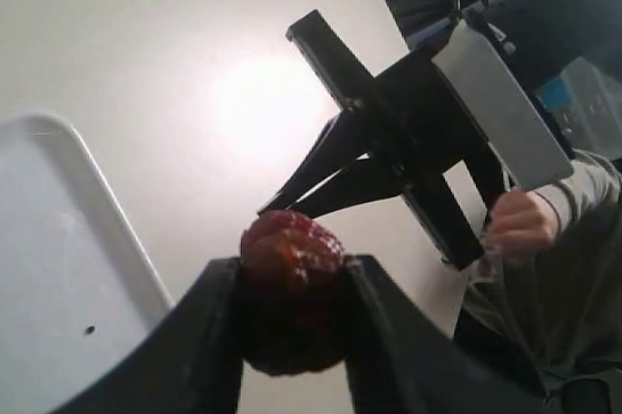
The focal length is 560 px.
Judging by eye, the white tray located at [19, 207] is 313 mm from the camera.
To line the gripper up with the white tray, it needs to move 149 mm left.
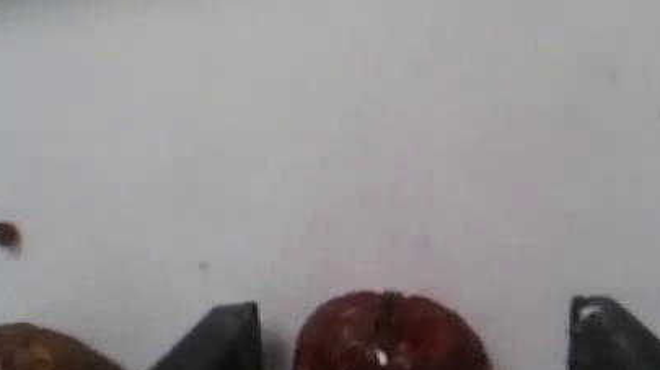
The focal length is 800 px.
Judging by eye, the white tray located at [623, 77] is 110 mm from the camera.
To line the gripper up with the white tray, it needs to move 28 mm right.
